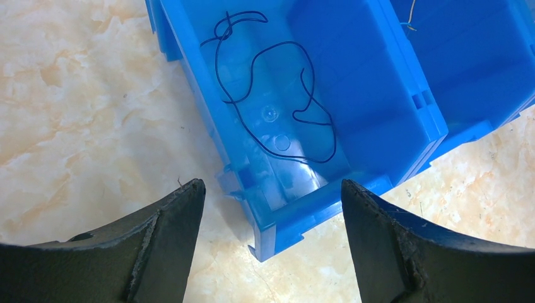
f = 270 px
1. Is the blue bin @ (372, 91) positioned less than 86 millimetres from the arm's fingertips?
No
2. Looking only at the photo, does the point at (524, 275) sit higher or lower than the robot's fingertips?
Lower
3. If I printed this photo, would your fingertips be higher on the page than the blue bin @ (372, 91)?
No
